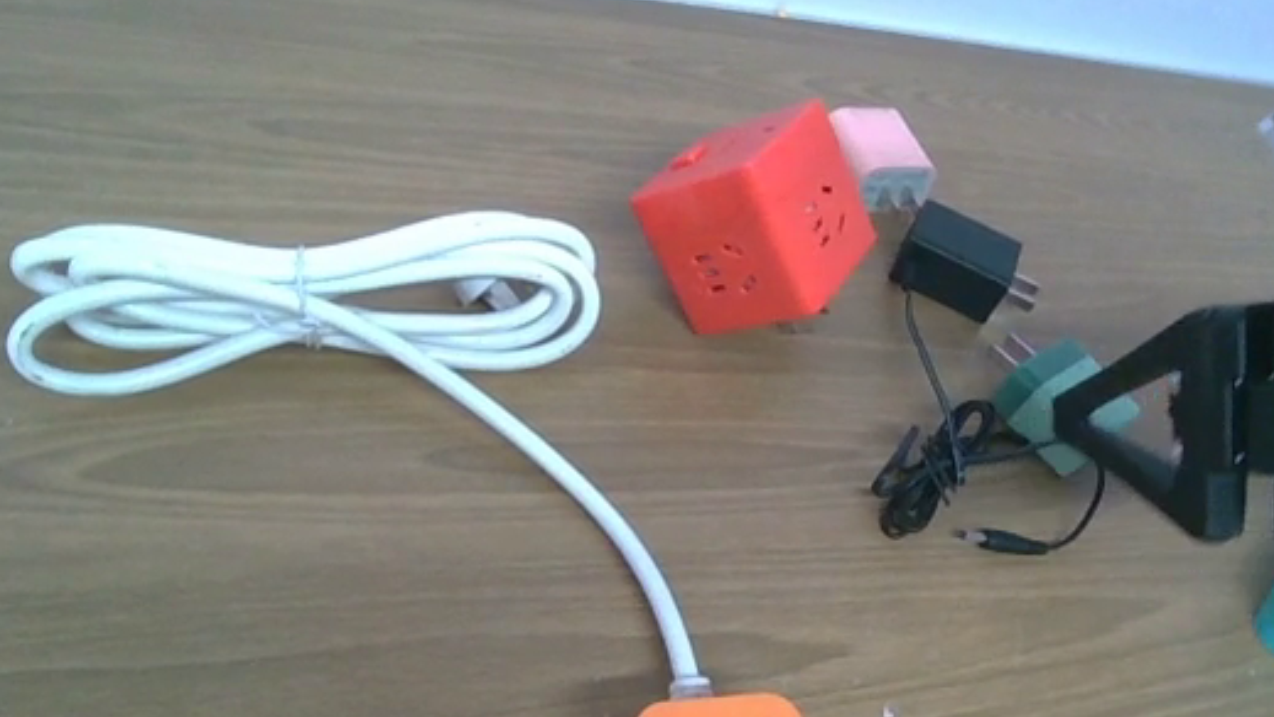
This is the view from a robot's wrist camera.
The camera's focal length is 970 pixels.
Operator: If one sentence says the plug at (953, 259) is not left of centre and another says the plug at (953, 259) is not right of centre, which sentence is correct, the second or the first?
Robot: the first
Operator: To slip past the plug at (953, 259) without contact, should the gripper travel along the right or left part of the frame?
Robot: left
